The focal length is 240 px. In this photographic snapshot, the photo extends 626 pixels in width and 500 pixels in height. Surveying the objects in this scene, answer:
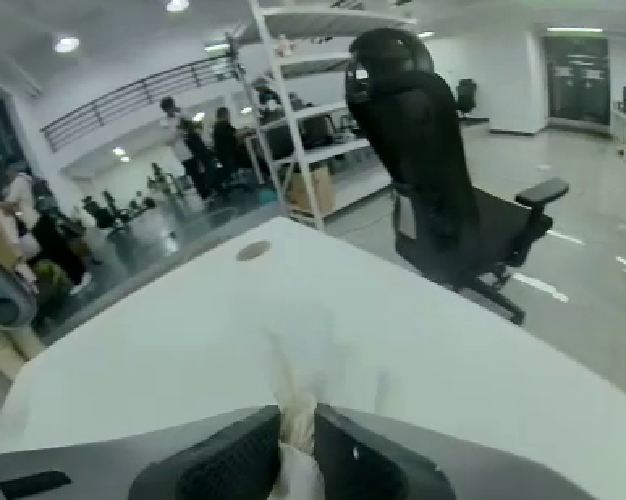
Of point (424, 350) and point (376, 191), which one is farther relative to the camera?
point (376, 191)

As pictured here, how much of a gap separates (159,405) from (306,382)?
12.9cm

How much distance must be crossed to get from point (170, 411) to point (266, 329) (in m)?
0.107

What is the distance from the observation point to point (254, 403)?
5.67 inches

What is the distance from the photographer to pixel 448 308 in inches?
6.97

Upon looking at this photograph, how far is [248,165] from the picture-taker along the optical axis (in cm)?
351.0

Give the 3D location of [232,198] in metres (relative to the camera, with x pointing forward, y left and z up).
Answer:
(3.223, 1.079, 0.719)

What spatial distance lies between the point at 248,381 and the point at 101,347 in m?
0.258

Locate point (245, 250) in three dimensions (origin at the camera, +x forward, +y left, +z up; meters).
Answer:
(0.380, 0.107, 0.001)

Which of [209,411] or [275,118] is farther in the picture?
[275,118]

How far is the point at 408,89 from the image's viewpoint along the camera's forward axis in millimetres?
507

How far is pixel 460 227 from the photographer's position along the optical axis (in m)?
0.675

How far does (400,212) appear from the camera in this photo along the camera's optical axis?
88.8cm

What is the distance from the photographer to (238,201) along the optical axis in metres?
3.035

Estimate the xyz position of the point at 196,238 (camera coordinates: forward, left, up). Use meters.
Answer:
(2.258, 1.131, 0.133)

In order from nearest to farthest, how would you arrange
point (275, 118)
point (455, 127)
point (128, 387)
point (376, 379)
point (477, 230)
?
point (376, 379) < point (128, 387) < point (455, 127) < point (477, 230) < point (275, 118)

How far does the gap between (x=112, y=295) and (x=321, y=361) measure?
8.429ft

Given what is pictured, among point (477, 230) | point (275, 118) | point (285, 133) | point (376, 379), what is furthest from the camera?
point (285, 133)

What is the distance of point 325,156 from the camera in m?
2.121

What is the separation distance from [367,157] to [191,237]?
2658mm

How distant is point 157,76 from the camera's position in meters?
4.396

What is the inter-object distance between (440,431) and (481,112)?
6.733 meters

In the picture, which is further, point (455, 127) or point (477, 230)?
point (477, 230)
